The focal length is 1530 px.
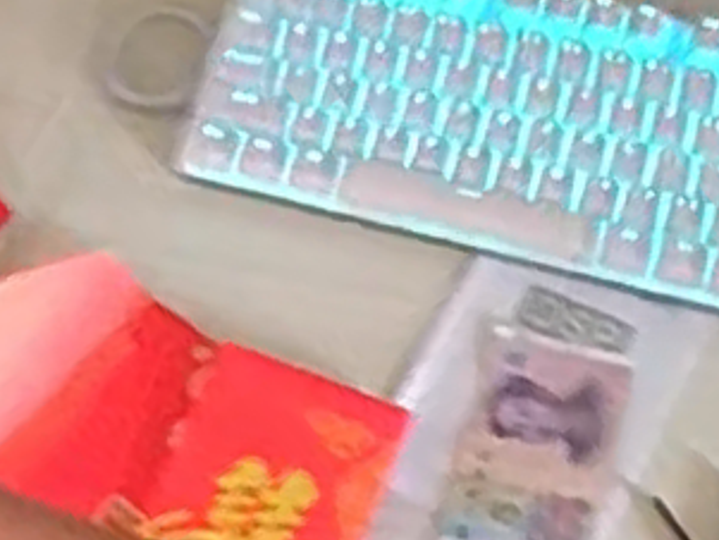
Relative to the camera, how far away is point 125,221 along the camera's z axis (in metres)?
0.695

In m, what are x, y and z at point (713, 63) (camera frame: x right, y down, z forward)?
(0.153, -0.090, 0.655)

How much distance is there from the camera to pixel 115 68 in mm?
718

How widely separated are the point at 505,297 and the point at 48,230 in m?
0.206

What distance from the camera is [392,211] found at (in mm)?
666

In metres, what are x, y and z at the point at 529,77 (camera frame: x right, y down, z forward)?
(0.074, -0.084, 0.667)

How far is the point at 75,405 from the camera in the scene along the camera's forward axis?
65.2 centimetres

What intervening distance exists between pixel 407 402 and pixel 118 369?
12.3cm

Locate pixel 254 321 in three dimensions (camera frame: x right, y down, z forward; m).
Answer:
(-0.045, 0.022, 0.669)

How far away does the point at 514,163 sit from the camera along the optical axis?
65.6cm

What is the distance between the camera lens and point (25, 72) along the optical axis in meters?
0.722

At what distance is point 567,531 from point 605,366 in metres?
0.074

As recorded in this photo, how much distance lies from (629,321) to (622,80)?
10.6 centimetres

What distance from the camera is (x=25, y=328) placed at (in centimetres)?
65.4

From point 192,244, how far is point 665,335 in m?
0.213

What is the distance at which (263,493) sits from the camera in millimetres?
619

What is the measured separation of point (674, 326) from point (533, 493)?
0.093 metres

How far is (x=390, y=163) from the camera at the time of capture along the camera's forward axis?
2.185ft
